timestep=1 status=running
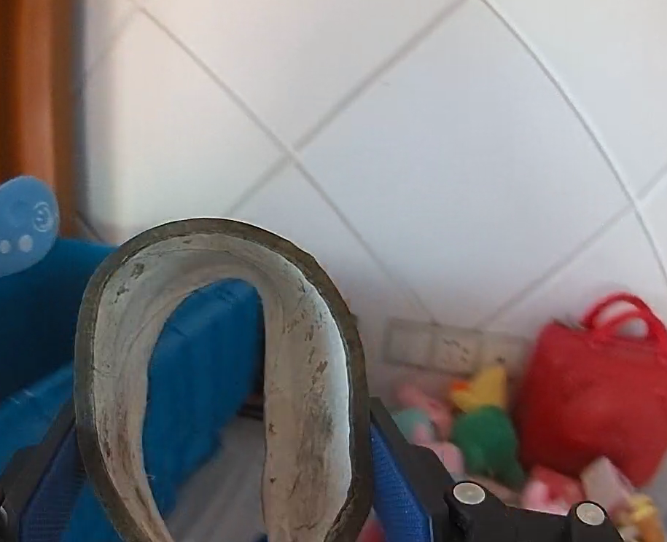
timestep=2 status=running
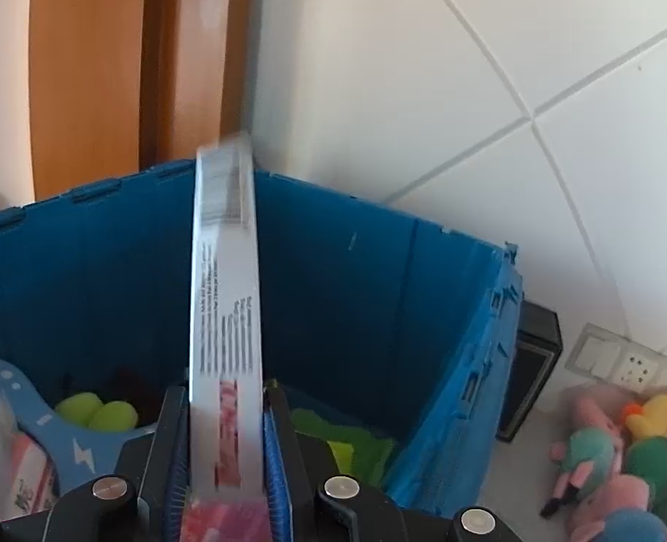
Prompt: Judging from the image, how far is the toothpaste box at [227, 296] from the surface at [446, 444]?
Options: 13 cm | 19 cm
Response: 13 cm

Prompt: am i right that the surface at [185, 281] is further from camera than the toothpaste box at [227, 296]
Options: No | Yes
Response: Yes

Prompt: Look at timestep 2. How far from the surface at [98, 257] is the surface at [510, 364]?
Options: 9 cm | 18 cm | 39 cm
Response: 39 cm

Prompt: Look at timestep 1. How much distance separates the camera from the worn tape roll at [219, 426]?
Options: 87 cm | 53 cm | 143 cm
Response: 53 cm

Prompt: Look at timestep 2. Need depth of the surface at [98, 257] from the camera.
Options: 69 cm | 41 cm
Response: 41 cm

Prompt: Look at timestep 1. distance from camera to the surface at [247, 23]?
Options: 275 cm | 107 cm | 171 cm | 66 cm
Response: 66 cm

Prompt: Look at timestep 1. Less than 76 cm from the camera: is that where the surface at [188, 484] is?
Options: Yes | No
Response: Yes

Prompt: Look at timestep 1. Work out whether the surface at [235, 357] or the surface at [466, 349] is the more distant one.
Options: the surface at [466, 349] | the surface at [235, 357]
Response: the surface at [466, 349]

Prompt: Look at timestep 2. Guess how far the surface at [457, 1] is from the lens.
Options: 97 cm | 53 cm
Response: 53 cm

